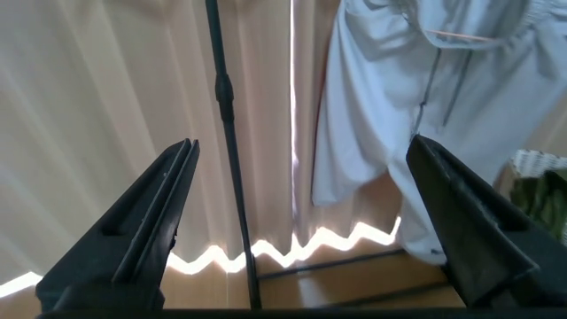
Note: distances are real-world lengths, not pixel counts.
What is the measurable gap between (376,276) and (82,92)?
1107 mm

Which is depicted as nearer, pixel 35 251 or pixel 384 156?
pixel 384 156

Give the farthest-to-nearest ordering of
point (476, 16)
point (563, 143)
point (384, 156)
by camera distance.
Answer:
point (563, 143), point (384, 156), point (476, 16)

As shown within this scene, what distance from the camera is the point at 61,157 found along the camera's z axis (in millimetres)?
775

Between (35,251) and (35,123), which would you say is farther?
(35,251)

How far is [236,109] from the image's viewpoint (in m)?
0.747

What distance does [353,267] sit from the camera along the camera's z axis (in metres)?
1.122

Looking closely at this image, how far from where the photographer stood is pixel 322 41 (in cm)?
68.7

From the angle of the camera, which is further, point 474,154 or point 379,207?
point 379,207

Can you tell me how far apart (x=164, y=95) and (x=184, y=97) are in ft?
0.158

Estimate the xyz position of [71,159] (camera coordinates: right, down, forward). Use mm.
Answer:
(-564, 0, 781)

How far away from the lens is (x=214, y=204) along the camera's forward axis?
0.988 m

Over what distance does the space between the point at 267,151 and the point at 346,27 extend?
15.98 inches

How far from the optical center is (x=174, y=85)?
2.309 feet

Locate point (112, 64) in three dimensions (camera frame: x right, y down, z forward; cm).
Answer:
(-37.3, -21.3, 64.6)

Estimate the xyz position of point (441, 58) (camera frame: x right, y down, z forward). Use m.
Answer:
(0.316, -0.198, 0.562)

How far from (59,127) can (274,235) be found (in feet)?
2.538

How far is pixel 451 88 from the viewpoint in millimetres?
572

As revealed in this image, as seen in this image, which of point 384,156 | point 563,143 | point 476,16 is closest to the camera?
point 476,16

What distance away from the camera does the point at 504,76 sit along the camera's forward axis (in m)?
0.510

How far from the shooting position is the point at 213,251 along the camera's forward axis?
1159 millimetres

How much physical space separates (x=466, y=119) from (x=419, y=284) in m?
0.743

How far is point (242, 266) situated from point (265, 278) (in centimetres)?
11.0
